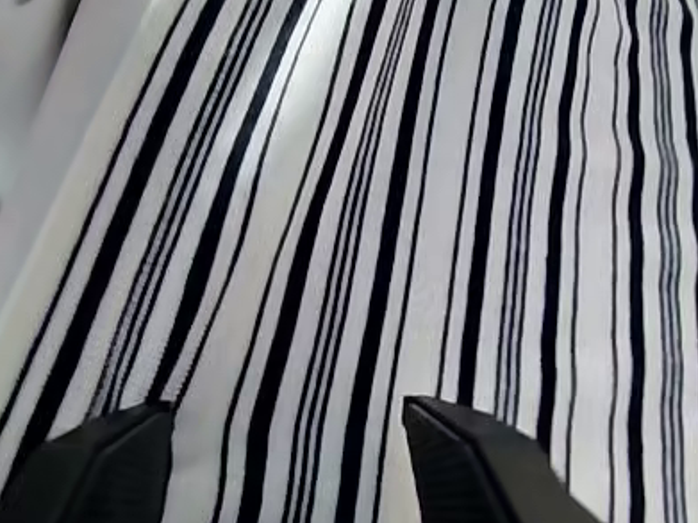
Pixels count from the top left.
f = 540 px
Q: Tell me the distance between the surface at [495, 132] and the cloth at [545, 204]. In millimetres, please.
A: 25 millimetres
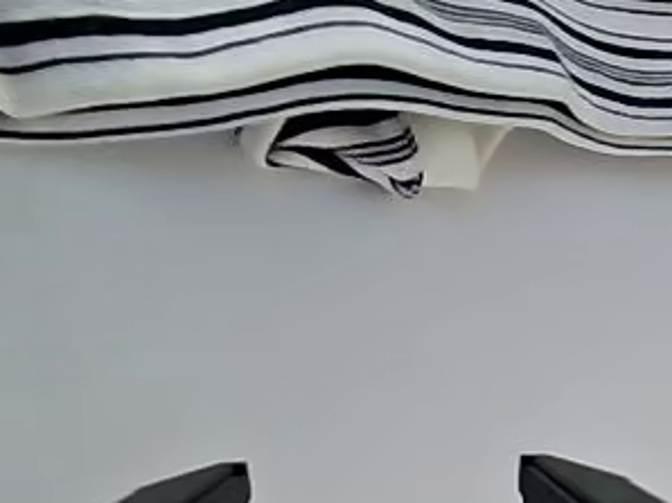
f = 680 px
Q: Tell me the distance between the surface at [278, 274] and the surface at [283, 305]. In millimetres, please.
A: 8 millimetres
